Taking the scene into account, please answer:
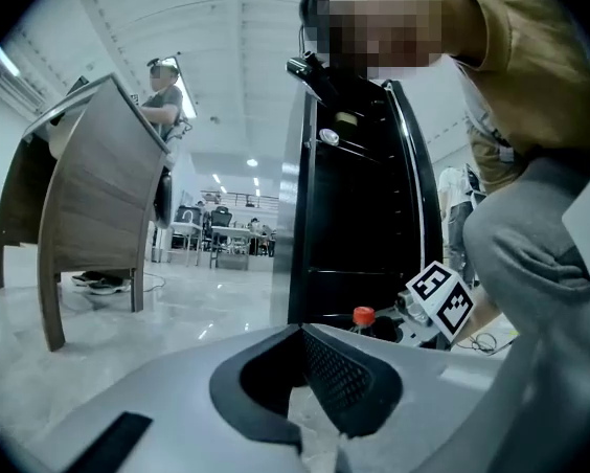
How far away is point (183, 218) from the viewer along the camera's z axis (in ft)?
10.533

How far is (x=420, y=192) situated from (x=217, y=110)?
3.803m

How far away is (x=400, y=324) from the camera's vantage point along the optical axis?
0.179m

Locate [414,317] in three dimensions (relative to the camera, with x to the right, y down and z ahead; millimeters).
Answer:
(156, 105, 159)

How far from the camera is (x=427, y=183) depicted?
371mm

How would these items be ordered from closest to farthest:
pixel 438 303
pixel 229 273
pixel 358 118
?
pixel 438 303 < pixel 358 118 < pixel 229 273

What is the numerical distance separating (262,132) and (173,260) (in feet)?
11.682

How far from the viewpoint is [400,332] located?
0.557 ft

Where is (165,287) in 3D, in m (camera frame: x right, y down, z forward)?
(-1.018, 0.387, 1.009)

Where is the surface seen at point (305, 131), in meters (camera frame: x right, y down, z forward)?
(0.025, -0.256, 0.344)

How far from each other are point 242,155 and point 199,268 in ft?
10.213

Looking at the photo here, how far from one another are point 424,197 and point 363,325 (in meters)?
0.429

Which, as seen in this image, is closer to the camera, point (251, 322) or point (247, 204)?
point (251, 322)

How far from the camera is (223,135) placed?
10.716 ft

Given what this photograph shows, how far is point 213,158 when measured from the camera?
13.028ft

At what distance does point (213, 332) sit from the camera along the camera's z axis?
49.0 cm

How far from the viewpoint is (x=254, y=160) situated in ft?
13.660

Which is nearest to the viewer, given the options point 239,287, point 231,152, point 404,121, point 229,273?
point 404,121

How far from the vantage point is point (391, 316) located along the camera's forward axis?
199mm

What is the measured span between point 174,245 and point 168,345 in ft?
12.759

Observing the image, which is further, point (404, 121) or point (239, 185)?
point (239, 185)

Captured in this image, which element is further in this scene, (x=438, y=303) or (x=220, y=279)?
(x=220, y=279)

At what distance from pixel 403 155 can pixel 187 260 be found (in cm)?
362.4
